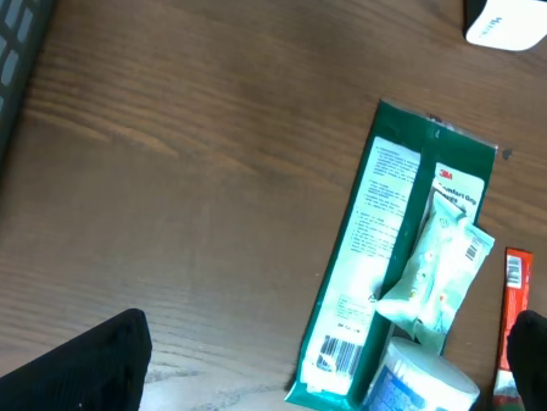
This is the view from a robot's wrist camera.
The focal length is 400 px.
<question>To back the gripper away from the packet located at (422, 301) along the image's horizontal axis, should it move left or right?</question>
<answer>left</answer>
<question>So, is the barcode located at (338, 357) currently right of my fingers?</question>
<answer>Yes</answer>
